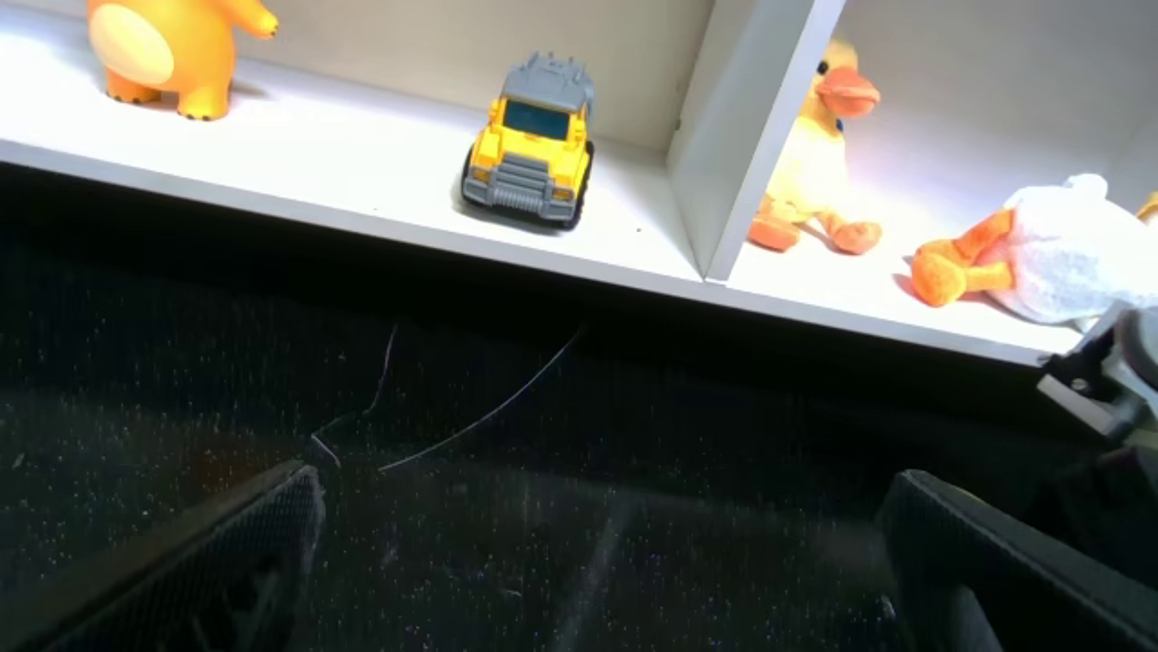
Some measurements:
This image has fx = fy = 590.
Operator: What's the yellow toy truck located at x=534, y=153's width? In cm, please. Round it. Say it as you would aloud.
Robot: Five centimetres.
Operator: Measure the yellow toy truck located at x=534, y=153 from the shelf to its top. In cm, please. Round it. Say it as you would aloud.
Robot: Seven centimetres.
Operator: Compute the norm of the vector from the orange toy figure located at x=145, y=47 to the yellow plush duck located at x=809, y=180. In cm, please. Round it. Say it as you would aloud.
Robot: Thirty-seven centimetres.
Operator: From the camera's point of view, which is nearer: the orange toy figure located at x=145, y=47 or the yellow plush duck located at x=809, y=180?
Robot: The orange toy figure.
